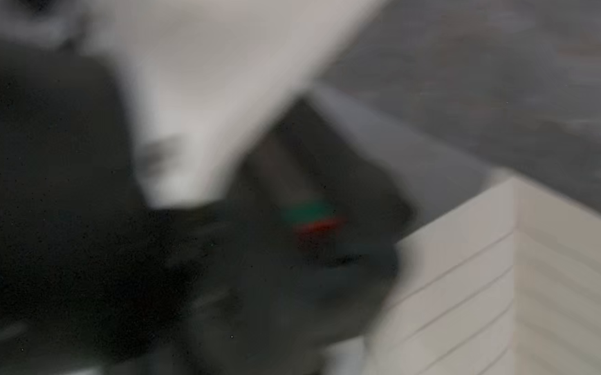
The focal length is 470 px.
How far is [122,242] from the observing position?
75 millimetres

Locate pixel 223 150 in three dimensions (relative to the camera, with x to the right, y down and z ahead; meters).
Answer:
(-0.011, -0.005, 0.073)

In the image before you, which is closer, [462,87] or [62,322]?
[62,322]

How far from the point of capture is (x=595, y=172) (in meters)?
0.141

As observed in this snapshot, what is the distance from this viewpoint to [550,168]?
0.485ft

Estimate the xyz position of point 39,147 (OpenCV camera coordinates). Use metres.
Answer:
(-0.035, -0.005, 0.069)

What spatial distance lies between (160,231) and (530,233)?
0.395 ft

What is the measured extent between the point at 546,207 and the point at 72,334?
137 millimetres

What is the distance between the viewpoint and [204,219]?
7.6cm

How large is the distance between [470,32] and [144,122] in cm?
14.0

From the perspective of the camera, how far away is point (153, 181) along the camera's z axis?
7.7cm

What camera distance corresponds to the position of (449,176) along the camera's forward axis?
0.540 feet

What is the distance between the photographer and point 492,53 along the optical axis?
169mm

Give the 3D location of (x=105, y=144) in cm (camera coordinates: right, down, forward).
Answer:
(-2.8, -0.6, 7.4)

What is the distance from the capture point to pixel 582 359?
0.129m

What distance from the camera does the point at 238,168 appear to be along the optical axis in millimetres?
73

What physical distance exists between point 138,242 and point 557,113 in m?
0.140

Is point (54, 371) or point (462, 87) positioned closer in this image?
point (54, 371)
